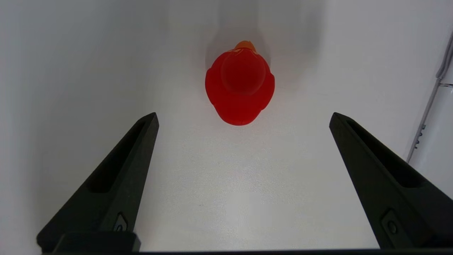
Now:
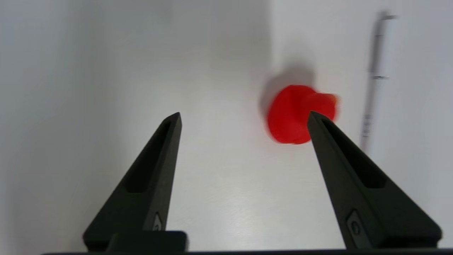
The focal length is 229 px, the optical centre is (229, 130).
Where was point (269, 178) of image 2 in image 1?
[299, 177]
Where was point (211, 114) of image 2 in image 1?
hidden
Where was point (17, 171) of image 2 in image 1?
[44, 132]
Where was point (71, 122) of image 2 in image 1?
[104, 88]
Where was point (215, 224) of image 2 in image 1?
[235, 215]
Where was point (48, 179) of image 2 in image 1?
[73, 145]
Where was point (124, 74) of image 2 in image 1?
[166, 45]
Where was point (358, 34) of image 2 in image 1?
[427, 34]
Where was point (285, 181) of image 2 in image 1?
[315, 182]
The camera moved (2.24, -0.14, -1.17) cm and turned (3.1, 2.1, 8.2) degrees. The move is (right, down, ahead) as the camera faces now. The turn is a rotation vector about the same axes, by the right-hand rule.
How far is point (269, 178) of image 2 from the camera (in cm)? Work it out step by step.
Same point in image 1: (299, 177)
Lens distortion: small
With the camera's turn undone = (299, 177) rotated by (-3.1, -2.1, -8.2) degrees = (298, 179)
Shift in x = 298 - 269 = 29 px
Pixels from centre = 298 - 229 = 69 px
Depth = (focal length * move right - pixels from centre * move ahead) / shift = (229 * 2.24 - 69 * (-1.17)) / 29 = (512.96 - (-80.73)) / 29 = 593.69 / 29 = 20.5 cm
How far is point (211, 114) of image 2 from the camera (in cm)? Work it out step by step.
Same point in image 1: hidden, so can't triangulate
Depth by eye: about 18.9 cm
